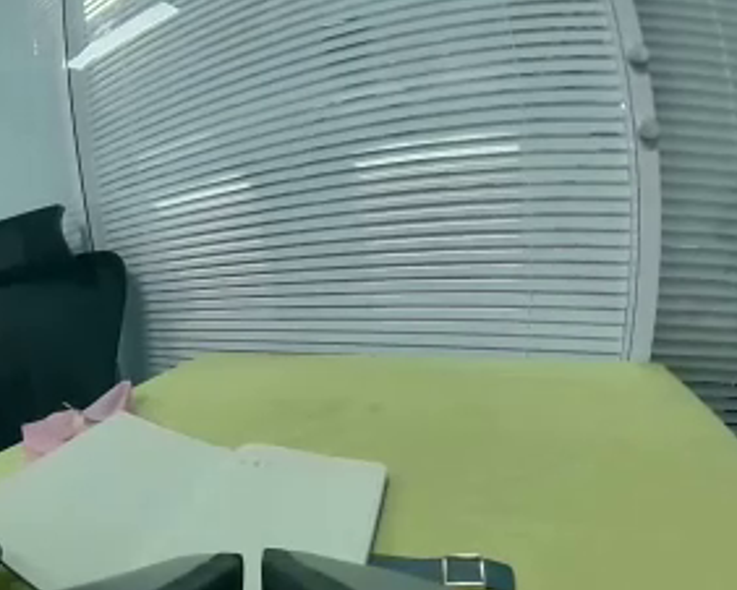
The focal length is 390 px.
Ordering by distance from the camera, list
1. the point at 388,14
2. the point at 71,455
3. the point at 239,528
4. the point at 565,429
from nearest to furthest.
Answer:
the point at 239,528 < the point at 71,455 < the point at 565,429 < the point at 388,14

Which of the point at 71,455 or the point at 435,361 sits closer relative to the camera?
the point at 71,455

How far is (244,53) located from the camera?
25.38 inches

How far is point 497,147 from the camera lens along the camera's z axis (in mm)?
583

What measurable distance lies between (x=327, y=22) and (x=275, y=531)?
717 mm

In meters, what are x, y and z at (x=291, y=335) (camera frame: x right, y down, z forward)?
(-0.139, 0.073, 0.710)

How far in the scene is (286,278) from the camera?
2.282 feet

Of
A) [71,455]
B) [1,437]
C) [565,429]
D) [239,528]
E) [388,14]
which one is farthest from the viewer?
[1,437]

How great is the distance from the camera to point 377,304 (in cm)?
66.2

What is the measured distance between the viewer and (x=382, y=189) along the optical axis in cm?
63.3

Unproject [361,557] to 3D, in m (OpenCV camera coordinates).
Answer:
(0.003, 0.158, 0.210)

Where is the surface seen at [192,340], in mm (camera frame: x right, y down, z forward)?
(-371, 92, 774)

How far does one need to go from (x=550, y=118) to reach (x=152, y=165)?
0.717 metres

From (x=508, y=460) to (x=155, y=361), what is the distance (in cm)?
78.3

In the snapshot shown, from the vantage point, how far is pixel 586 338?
590 millimetres

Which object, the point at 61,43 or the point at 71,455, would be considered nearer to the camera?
the point at 71,455

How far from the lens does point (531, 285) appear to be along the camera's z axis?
1.973ft

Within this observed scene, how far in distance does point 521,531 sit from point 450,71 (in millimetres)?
594

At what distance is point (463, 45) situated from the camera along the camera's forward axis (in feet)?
1.862

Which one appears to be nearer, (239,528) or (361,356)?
(239,528)

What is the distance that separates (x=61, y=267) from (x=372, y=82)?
2.434 ft

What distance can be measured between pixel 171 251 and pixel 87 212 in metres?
0.280

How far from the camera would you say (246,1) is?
62.5 cm
